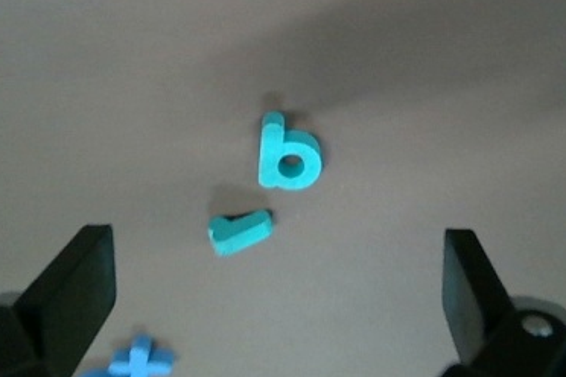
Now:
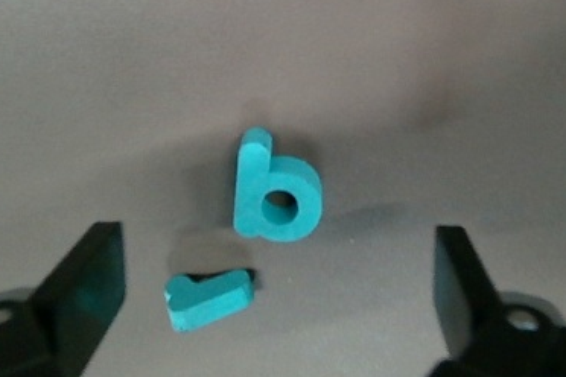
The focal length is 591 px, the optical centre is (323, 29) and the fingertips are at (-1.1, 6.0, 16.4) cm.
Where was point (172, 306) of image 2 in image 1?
[215, 238]
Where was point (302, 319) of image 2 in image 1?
[308, 243]
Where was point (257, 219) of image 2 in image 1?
[275, 175]
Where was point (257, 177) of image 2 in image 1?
[275, 146]
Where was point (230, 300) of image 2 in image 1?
[256, 232]
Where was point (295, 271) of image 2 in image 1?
[303, 209]
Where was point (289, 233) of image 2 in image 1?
[299, 183]
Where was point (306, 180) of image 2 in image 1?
[310, 146]
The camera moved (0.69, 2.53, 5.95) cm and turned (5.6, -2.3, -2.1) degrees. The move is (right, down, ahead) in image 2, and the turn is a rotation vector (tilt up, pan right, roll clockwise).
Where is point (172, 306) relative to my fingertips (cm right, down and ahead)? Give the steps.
Same point in image 1: (215, 238)
Lens distortion: small
Without the rotation = (215, 238) rotated by (-5.6, 2.3, 2.1) degrees = (227, 300)
Shift in x = 227 - 172 = 55 px
Pixels from centre = 227 - 323 = -96 px
Depth = (focal length * move right - pixels from centre * move ahead) / shift = (591 * 0.69 - (-96) * 5.95) / 55 = (407.79 - (-571.2)) / 55 = 978.99 / 55 = 17.8 cm
Right of the camera = (x - centre x) * depth / focal length = (172 - 323) * 17.8 / 591 = -4.5 cm
Down from the camera = (y - centre y) * depth / focal length = (306 - 29) * 17.8 / 591 = 8.3 cm
From the fingertips = (right, down, depth) - fingertips = (-4.5, 8.3, 17.8) - (-1.1, 6.0, 16.4) = (-3.4, 2.3, 1.4) cm
Between the fingers? no
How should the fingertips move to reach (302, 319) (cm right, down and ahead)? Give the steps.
Same point in image 1: (308, 243)
Lens distortion: small, but the parallax is too slight for a reliable depth
Depth: about 18.8 cm
Right of the camera = (x - centre x) * depth / focal length = (302 - 323) * 18.8 / 591 = -0.7 cm
Down from the camera = (y - centre y) * depth / focal length = (319 - 29) * 18.8 / 591 = 9.2 cm
From the fingertips = (right, down, depth) - fingertips = (-0.7, 9.2, 18.8) - (-1.1, 6.0, 16.4) = (0.4, 3.2, 2.4) cm
Between the fingers? no
